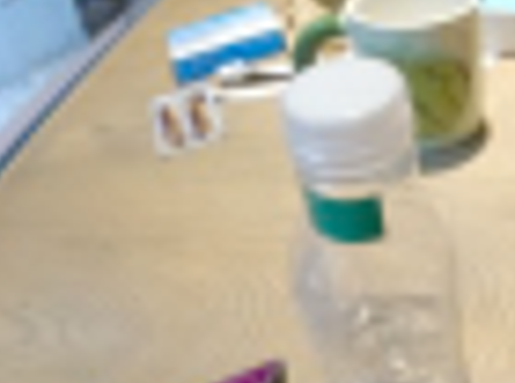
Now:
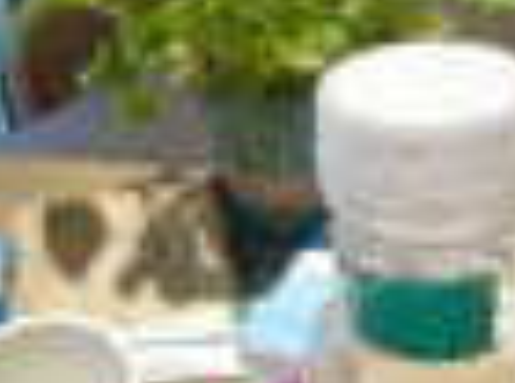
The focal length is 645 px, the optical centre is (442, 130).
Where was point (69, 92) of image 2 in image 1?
out of view
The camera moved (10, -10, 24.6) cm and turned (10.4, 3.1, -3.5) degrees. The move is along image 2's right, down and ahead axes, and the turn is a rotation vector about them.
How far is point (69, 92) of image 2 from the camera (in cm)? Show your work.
In image 1: out of view, so can't triangulate
Depth by eye: about 114.0 cm
